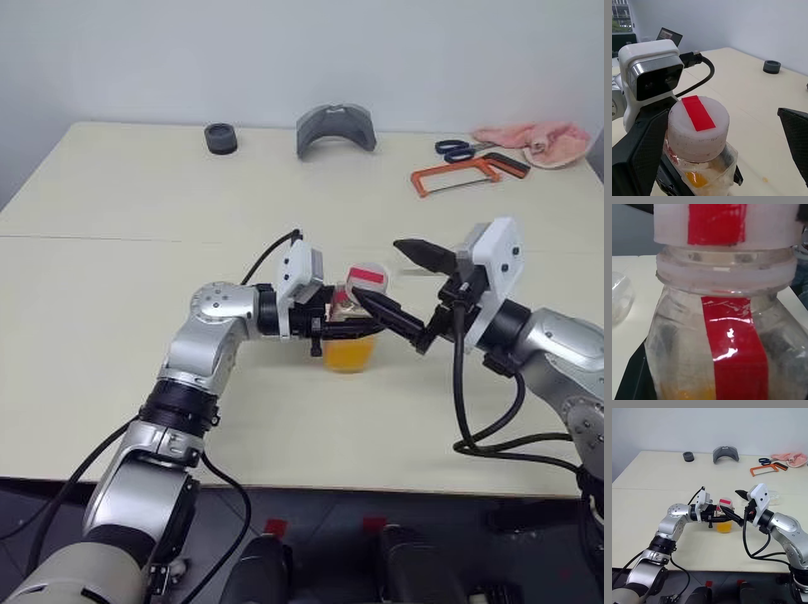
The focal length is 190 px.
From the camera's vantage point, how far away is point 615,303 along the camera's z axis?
28.0 centimetres

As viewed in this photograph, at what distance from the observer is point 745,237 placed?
0.213 ft

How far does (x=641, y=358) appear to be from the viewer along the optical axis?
2.54 inches

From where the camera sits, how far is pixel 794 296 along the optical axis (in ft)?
1.402

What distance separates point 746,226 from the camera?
6.4cm

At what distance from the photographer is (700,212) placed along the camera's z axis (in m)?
0.063

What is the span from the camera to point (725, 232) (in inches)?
2.51

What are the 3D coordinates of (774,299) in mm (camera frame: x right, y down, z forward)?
(24, -1, 73)

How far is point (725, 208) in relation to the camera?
0.203 feet

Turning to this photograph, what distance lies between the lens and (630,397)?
0.053 m

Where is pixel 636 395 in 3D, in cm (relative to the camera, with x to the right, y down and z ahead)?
(-2.2, 2.8, 5.4)

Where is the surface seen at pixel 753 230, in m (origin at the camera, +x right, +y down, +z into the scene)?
(0.014, -0.024, 0.065)
